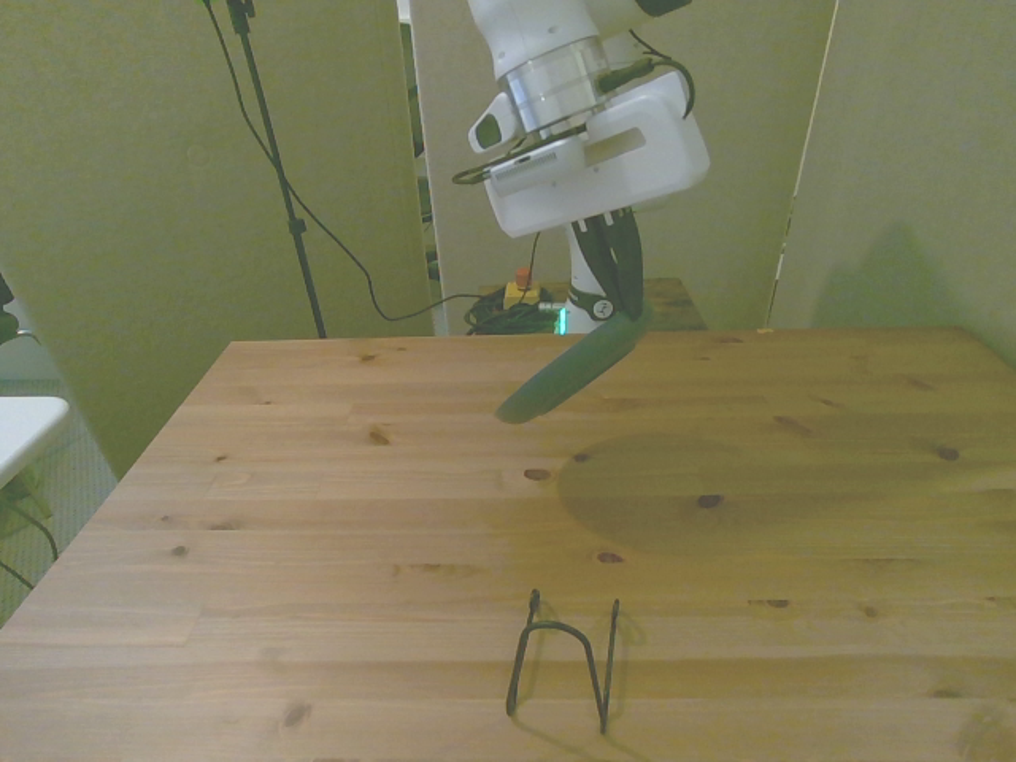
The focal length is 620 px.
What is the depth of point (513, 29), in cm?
45.0
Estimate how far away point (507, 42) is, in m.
0.46
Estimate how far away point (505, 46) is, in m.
0.46
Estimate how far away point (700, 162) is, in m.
0.45
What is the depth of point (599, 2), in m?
0.50
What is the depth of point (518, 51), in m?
0.45
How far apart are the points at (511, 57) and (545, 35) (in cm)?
2.9
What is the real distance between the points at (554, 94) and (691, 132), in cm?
10.4
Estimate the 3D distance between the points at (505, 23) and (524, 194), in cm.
13.6
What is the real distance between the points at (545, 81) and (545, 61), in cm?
1.4
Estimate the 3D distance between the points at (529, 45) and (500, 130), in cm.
7.3
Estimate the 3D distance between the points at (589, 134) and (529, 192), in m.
0.08
